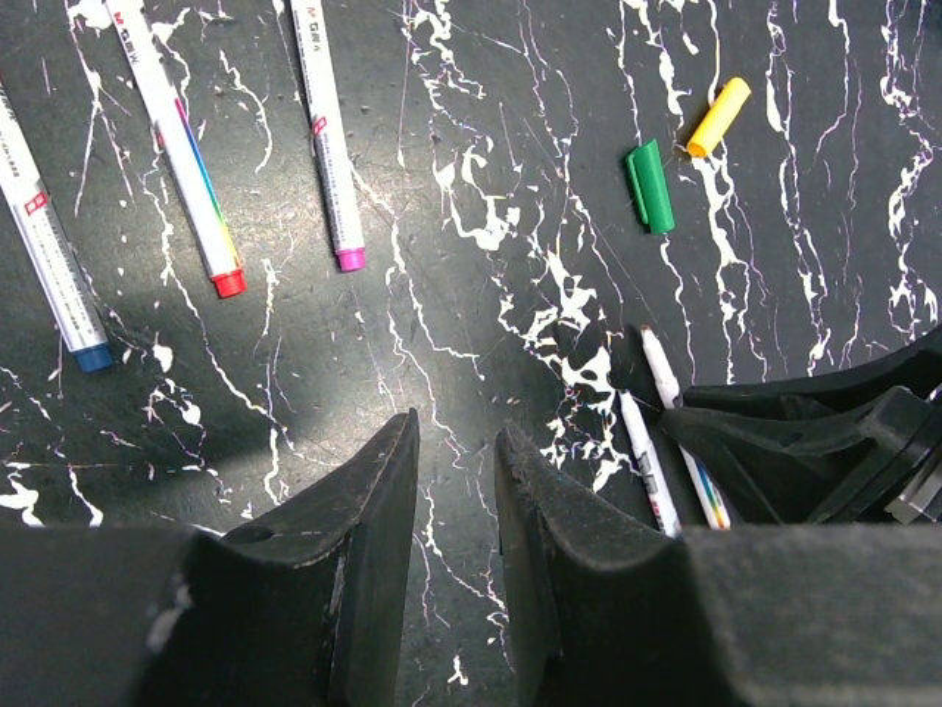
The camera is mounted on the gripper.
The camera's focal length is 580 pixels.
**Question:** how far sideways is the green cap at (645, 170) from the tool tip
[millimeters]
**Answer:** Right 84 millimeters

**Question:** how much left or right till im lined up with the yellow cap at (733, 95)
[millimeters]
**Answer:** Right 132 millimeters

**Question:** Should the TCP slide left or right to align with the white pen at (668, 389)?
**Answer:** Right

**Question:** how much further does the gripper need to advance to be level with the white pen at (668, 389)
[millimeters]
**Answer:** About 89 millimeters

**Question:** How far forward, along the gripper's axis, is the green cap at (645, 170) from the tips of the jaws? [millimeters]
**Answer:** About 151 millimeters

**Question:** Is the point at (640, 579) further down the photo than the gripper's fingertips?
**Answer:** Yes

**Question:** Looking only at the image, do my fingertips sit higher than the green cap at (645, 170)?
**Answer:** No

